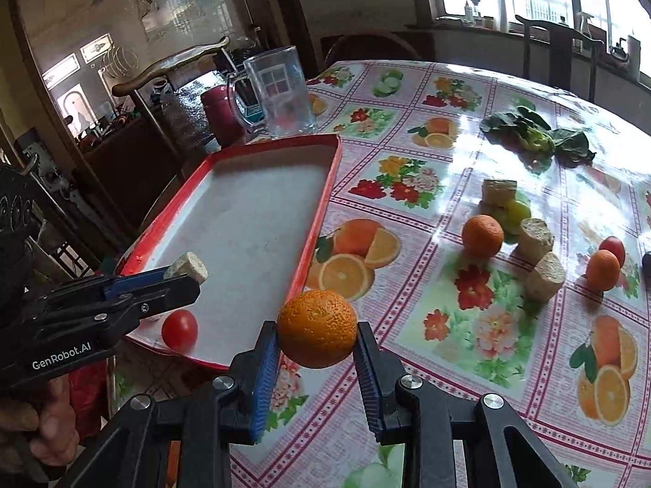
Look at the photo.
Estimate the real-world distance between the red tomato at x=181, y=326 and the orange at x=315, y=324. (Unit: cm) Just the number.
14.5
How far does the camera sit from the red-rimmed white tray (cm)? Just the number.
31.5
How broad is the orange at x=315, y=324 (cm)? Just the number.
3.1
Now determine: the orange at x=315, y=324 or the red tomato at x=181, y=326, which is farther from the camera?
red tomato
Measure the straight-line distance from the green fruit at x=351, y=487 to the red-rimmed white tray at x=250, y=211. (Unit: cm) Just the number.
28.5
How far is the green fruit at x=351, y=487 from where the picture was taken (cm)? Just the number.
12.4
